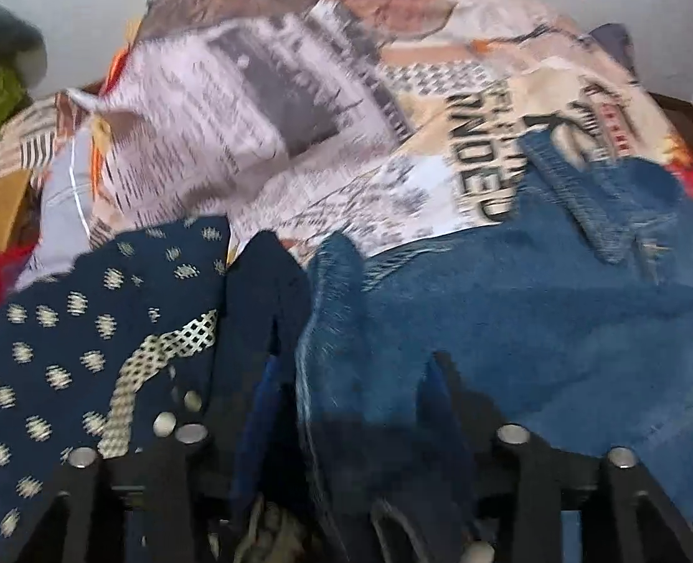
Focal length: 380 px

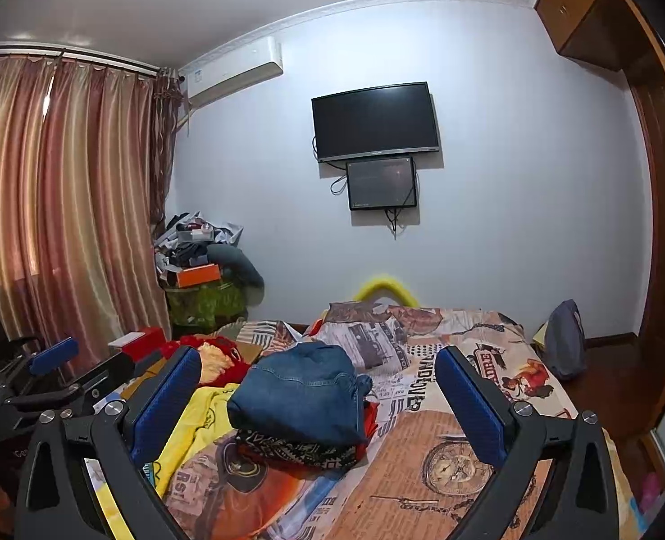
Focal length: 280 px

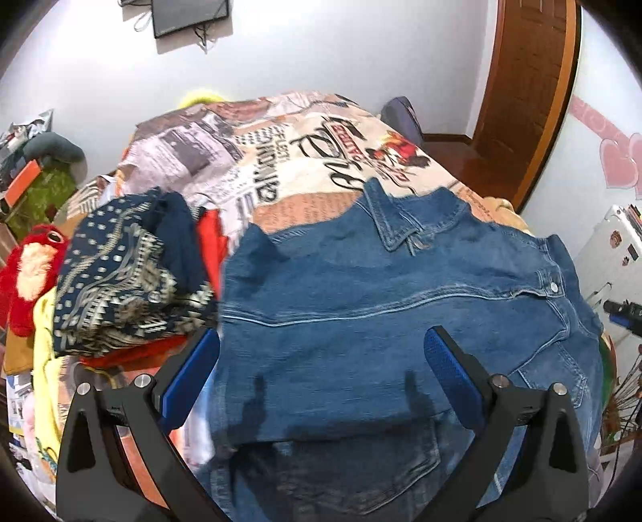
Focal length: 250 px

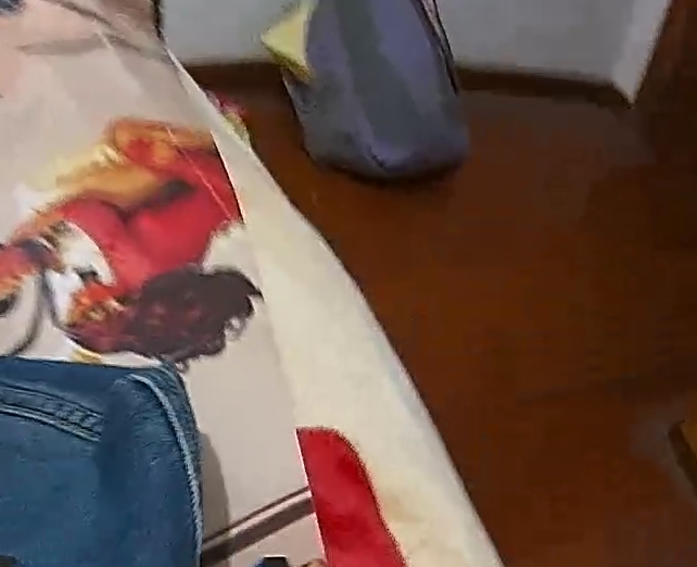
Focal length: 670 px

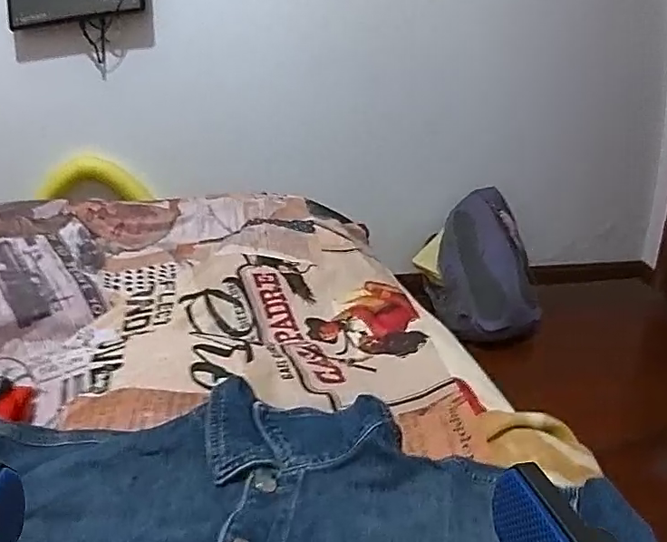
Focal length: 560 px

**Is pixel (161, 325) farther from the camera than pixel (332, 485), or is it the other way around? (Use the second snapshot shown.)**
Pixel (161, 325).

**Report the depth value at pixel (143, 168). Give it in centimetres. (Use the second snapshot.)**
Approximately 159.6 centimetres.

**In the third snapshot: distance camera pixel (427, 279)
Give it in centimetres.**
Approximately 22.8 centimetres.

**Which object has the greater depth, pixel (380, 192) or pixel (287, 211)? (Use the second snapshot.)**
Pixel (287, 211).

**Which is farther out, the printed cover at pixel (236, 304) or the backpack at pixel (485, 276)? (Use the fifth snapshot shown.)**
The backpack.

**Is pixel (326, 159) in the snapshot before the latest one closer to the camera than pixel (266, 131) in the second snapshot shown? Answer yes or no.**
Yes.

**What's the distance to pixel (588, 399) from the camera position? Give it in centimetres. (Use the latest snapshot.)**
Approximately 141.8 centimetres.

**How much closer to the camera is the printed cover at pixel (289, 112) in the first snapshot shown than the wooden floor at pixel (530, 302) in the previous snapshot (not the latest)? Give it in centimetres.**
87.8 centimetres.

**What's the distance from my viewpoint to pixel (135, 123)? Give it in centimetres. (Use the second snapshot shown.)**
Approximately 146.7 centimetres.

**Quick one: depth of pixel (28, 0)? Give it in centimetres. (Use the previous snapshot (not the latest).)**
Approximately 45.1 centimetres.

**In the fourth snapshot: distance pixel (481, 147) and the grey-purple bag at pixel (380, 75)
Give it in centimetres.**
Approximately 37.6 centimetres.

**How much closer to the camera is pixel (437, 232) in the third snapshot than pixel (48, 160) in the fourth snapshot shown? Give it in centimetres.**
5.3 centimetres.

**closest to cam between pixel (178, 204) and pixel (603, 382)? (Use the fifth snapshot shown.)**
Pixel (178, 204).

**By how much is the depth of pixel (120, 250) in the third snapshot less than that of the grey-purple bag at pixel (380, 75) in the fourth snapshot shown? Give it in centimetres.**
101.6 centimetres.

